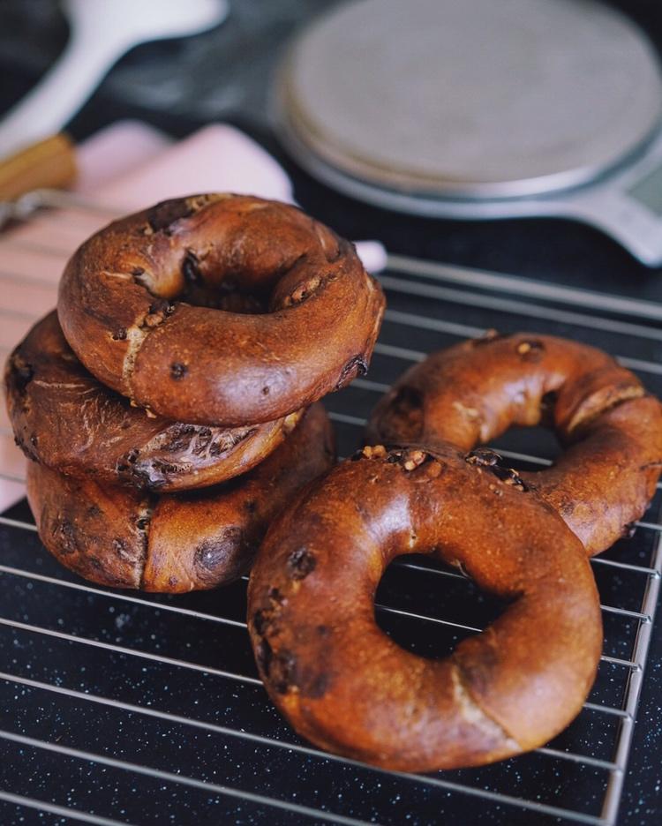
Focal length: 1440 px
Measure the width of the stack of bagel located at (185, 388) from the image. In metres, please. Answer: ~0.128 metres
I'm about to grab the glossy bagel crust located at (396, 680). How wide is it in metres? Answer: ~0.098 metres
